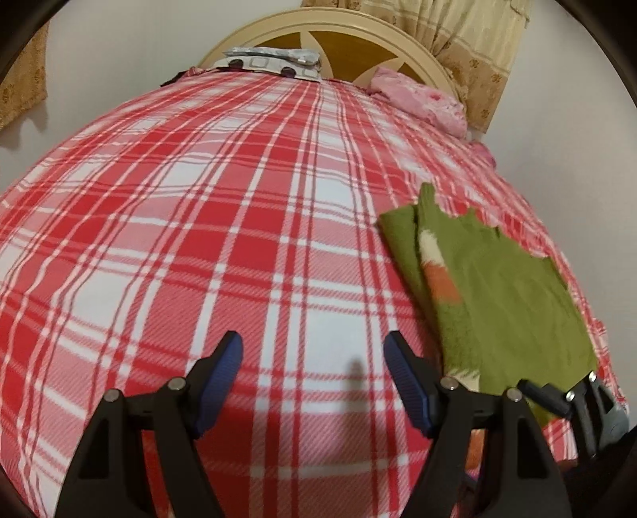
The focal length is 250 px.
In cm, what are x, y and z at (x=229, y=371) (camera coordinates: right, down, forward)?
(-3.5, 4.2, 9.5)

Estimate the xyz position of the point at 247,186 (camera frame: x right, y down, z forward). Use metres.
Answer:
(-0.063, -0.085, 0.223)

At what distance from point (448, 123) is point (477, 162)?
392 millimetres

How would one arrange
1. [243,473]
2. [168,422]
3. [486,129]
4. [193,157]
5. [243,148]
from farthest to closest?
1. [486,129]
2. [243,148]
3. [193,157]
4. [243,473]
5. [168,422]

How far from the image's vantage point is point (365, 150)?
0.364 meters

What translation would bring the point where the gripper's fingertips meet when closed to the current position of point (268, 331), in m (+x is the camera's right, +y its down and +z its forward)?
(-0.026, 0.000, 0.010)

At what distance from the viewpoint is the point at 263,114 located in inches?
15.48

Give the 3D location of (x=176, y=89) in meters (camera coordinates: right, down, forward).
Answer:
(-0.415, -0.562, 0.502)

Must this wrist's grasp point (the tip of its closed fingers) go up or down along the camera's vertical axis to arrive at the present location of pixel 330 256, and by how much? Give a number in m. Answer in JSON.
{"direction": "up", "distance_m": 0.048}

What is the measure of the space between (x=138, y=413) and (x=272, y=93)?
757 mm

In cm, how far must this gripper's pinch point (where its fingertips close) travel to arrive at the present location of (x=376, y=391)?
5.3

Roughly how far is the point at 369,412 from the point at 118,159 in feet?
1.250

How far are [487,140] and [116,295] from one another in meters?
2.193

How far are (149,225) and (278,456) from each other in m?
0.190

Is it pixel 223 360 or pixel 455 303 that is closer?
pixel 223 360

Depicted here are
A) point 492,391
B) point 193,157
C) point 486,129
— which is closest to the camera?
point 492,391

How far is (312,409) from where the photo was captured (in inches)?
4.61

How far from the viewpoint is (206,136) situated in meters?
0.282

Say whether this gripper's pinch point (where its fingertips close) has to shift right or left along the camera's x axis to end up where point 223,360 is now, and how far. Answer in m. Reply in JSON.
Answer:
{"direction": "left", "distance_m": 0.036}

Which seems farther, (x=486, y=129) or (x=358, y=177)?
(x=486, y=129)

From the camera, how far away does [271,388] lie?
120 millimetres

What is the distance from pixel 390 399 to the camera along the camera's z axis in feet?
0.428

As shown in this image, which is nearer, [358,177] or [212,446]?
[212,446]

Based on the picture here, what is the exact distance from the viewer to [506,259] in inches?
10.58

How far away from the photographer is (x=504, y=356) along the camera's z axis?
14.2 cm

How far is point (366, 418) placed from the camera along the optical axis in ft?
0.394

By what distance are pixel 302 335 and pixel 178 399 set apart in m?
0.089
